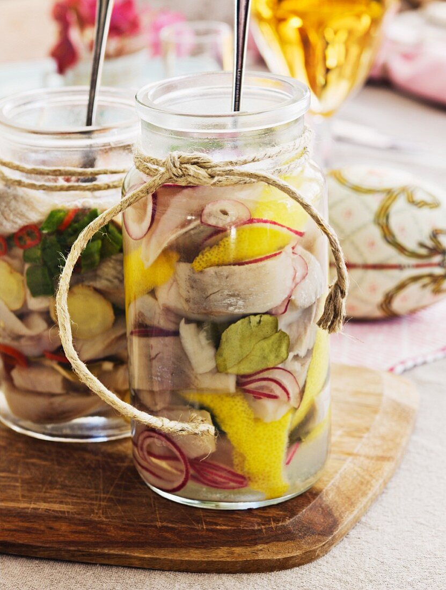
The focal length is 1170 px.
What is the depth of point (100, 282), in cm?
53.1
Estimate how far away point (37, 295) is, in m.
0.528
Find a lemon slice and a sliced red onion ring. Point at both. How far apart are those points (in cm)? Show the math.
Lemon slice: pixel (251, 441), depth ≈ 49.1 cm
Sliced red onion ring: pixel (160, 462), depth ≈ 50.9 cm
Difference across the image ≈ 4.1 cm
Depth difference = 50.9 - 49.1 = 1.8 cm
Distance = √(difference across the image² + depth difference²) = √(4.1² + 1.8²) = 4.5 cm
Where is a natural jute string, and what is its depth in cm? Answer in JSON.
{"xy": [197, 177], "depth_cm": 45.6}
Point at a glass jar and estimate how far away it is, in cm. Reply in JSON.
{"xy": [226, 302], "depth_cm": 47.1}
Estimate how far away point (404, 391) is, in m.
0.599
